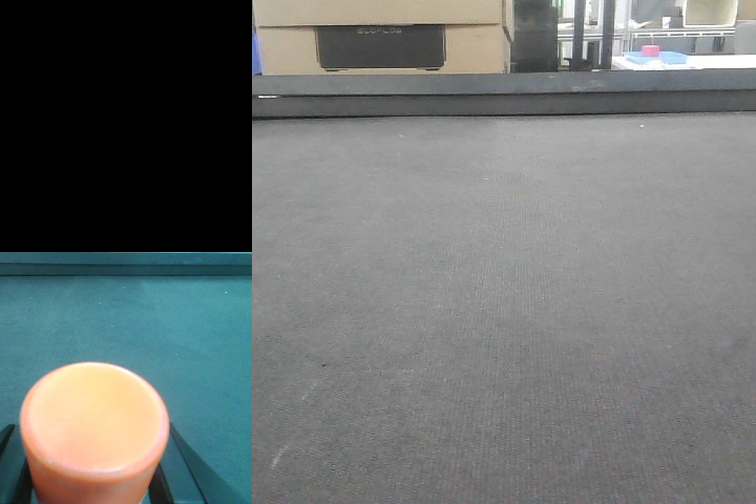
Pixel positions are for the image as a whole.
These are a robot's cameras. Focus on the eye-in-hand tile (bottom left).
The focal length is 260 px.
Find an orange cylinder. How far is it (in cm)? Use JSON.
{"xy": [94, 409], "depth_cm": 8.5}
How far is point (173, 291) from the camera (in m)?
0.803
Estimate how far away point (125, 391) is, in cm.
9.0
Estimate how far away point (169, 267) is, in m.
0.855
